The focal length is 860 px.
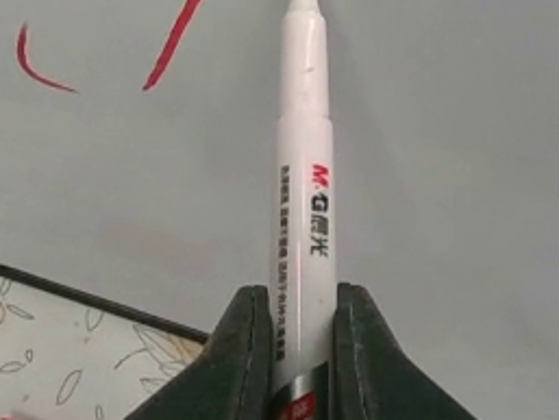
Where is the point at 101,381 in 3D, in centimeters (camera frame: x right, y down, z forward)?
(-5.7, 5.6, 28.0)

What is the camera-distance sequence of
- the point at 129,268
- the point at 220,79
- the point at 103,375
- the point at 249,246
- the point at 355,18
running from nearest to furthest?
the point at 355,18 → the point at 220,79 → the point at 249,246 → the point at 129,268 → the point at 103,375

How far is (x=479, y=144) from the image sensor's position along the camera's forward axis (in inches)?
7.28

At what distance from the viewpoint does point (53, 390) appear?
28.0 cm

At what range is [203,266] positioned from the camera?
246 millimetres

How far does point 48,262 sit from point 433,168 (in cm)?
13.0

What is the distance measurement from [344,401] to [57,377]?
20.9 centimetres

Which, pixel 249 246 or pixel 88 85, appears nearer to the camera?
pixel 88 85

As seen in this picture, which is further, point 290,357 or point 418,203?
point 418,203

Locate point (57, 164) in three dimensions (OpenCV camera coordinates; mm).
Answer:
(-58, -12, 227)

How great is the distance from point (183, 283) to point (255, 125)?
7.6 centimetres

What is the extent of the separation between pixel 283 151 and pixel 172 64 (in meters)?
0.067

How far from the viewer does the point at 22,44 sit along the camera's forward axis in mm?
198

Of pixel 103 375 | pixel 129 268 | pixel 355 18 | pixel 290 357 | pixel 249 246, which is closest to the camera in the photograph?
pixel 290 357

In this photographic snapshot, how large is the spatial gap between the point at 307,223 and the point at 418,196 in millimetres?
82

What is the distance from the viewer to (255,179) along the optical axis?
0.213m

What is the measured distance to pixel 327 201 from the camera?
12.9 cm

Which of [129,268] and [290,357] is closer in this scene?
[290,357]

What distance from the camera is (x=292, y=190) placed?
0.129 m

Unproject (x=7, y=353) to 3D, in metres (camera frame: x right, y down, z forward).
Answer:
(-0.088, 0.046, 0.281)

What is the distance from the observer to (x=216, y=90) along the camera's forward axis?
19.3 cm

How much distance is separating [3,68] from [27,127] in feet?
0.060

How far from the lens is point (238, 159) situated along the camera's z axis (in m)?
0.209
